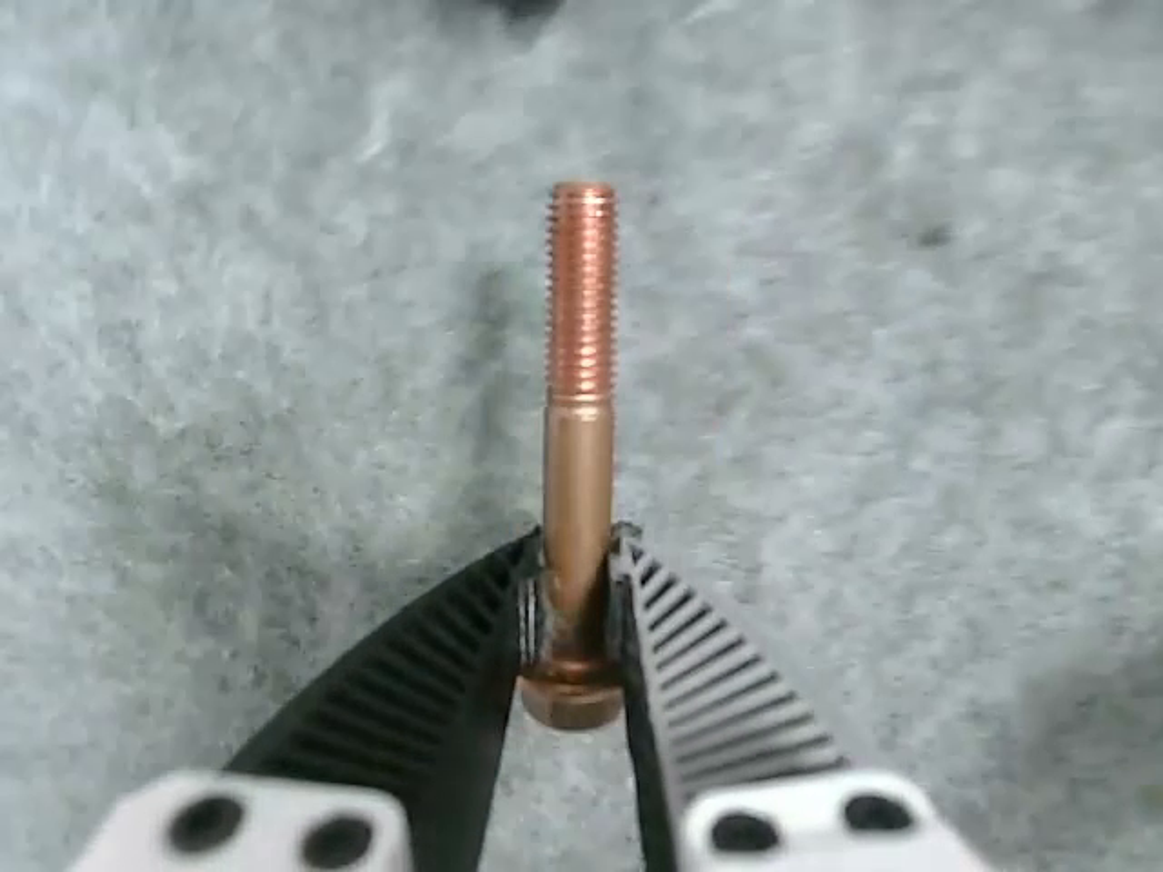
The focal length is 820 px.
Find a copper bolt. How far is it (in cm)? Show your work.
Pixel: (578, 418)
Edge pixels: (570, 182), (570, 729)
Size in pixels = 729 − 182 = 547 px
Physical size ≈ 8.1 cm
Distance from the camera = focal length × physical size / size in pixels = 820 × 8.1 / 547 = 12.1 cm
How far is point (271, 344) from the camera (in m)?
0.161
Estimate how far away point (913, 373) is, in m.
0.148
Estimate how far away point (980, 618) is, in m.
0.167
